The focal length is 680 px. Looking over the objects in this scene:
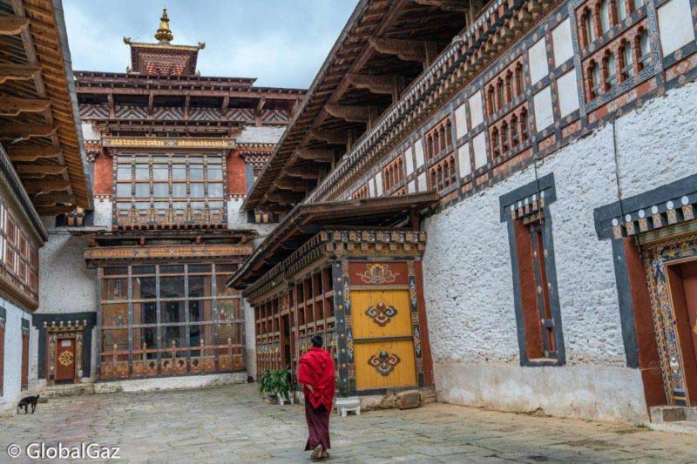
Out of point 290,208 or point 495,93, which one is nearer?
point 495,93

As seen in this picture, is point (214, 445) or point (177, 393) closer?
point (214, 445)

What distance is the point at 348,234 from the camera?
10.5m

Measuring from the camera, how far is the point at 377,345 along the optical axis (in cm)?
1041

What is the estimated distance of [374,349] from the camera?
1037 cm

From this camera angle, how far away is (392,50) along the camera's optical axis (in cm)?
1150

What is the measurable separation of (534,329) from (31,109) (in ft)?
30.9

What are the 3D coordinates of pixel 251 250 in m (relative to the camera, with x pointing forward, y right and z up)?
(22.25, -3.19, -0.60)

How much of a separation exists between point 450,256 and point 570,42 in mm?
3716

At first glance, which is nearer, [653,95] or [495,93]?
[653,95]

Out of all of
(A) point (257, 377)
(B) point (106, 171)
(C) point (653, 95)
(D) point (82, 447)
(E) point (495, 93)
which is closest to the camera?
(C) point (653, 95)

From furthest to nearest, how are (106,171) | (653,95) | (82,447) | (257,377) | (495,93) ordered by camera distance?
(106,171)
(257,377)
(495,93)
(82,447)
(653,95)

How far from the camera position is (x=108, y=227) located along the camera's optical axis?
22.2 m

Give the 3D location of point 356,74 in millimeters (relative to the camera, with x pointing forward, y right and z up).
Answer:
(12688, 155, 2953)

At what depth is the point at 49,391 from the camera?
1978cm

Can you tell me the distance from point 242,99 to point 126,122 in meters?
4.27

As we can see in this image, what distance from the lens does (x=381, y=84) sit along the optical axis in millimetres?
12914

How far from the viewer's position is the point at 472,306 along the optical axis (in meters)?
9.75

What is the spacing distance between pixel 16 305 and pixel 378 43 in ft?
38.6

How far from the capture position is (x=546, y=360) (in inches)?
320

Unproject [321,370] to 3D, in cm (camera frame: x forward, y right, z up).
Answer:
(655, -26, -134)

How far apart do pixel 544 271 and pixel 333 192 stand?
872 cm

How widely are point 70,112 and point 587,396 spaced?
408 inches
